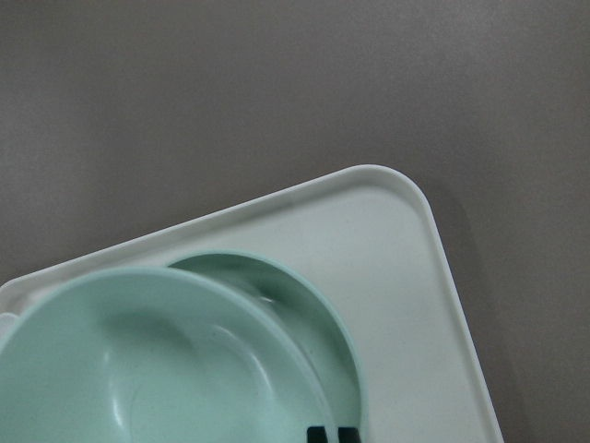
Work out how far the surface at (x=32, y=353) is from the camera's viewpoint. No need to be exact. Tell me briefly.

About 19 cm.

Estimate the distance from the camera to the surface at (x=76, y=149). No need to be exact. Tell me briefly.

I'd say 29 cm.

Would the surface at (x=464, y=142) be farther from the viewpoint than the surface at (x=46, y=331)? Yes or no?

Yes

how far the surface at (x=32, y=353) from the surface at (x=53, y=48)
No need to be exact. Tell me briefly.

Around 22 cm.

